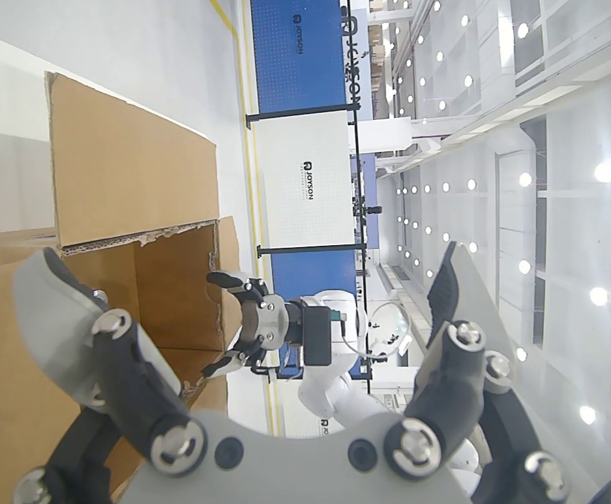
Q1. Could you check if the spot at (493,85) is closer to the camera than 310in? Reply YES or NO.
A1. YES

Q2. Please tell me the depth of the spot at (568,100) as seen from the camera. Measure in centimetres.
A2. 383.4cm

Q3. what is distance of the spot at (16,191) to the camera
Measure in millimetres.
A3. 320mm

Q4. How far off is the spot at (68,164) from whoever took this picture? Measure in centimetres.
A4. 19.5cm

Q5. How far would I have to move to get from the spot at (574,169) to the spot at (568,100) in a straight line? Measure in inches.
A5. 36.1in

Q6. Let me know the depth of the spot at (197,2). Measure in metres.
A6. 2.066m

